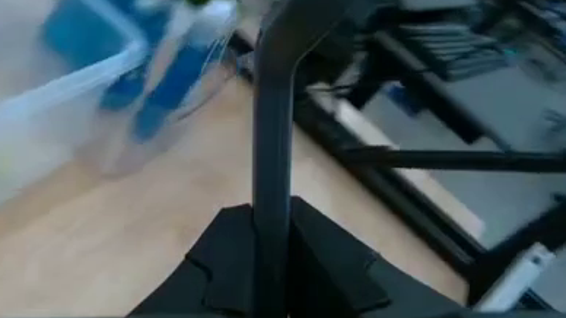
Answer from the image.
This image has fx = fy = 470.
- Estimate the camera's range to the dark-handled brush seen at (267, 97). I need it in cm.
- Around 8.4 cm.
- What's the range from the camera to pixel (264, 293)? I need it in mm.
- Approximately 86 mm.
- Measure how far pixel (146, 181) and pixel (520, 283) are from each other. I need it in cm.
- approx 45.4 cm
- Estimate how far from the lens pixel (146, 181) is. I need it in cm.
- Close to 46.0 cm.
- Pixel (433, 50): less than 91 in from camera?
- Yep.
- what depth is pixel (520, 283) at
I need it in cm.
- About 60.6 cm from the camera.
